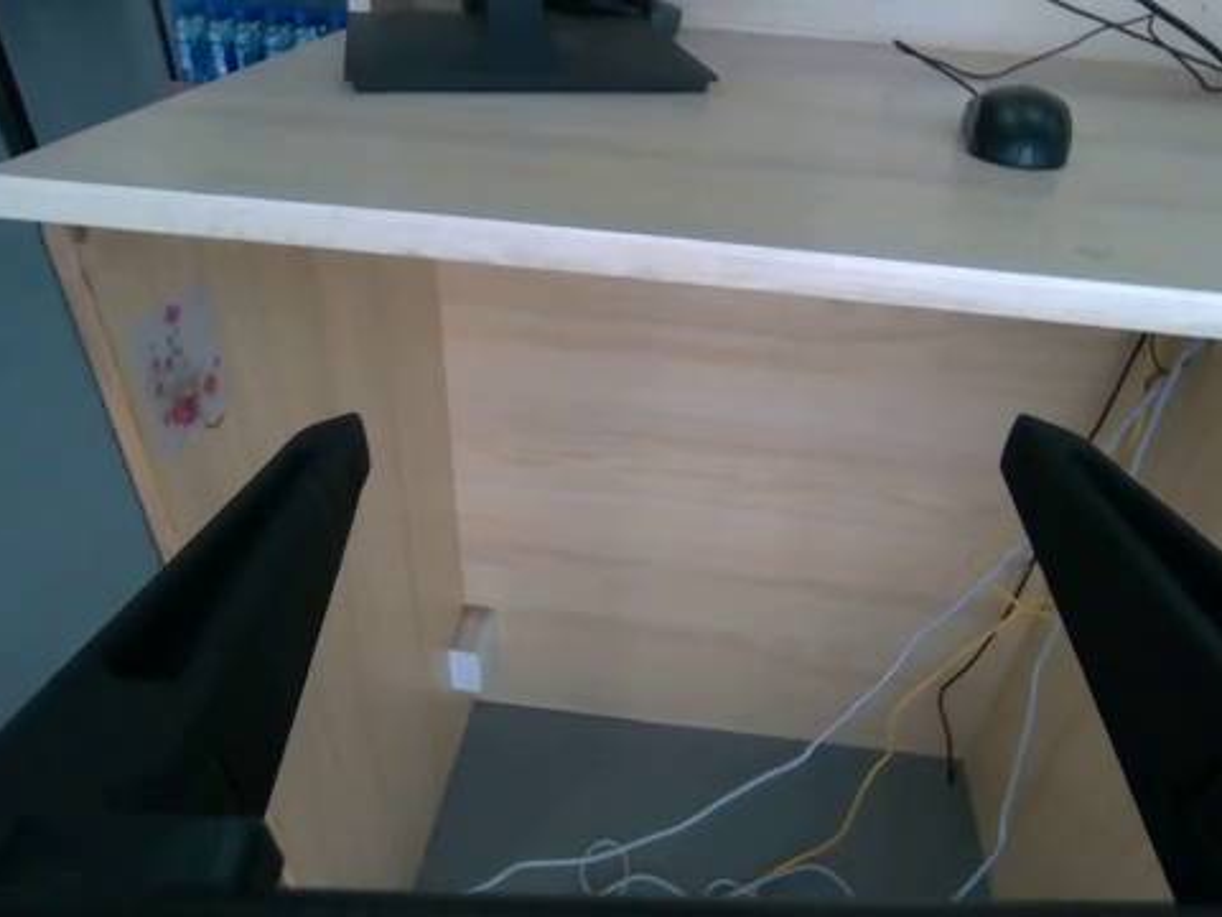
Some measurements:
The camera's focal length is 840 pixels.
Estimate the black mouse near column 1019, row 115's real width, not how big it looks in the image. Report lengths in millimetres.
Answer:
54 mm.
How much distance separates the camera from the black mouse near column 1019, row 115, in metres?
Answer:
0.421 m.
